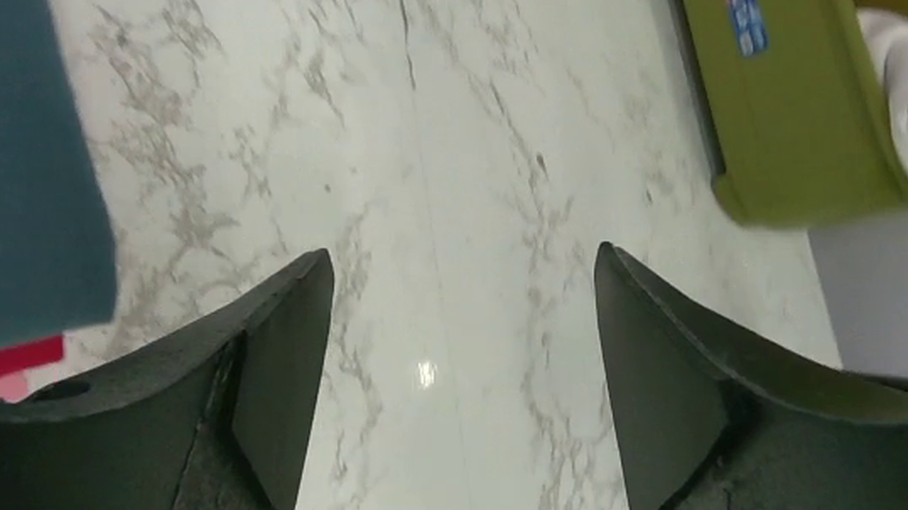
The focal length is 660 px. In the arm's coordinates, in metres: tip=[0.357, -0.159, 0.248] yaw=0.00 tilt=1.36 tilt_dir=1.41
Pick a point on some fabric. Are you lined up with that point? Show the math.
Fabric: at (14, 227)
Spot straight below the gripper: (181, 381)
Error right in the picture ≈ -0.084 m
Error up in the picture ≈ 0.026 m
Picture right, in the arm's axes = (cos(yaw), sin(yaw)) = (cos(0.00), sin(0.00)) = (1.000, 0.000)
Picture up, in the arm's axes = (-sin(yaw), cos(yaw)) = (0.000, 1.000)
Move = error right × picture right + error up × picture up = -0.084 × (1.000, 0.000) + 0.026 × (0.000, 1.000) = (-0.084, 0.026) m
Target = tip + move = (0.357, -0.159) + (-0.084, 0.026) = (0.273, -0.133) m
Distance to move = √((-0.084)² + 0.026²) = 0.088 m
Lined up (within 0.02 m)? 0.088 ≥ 0.02, so no
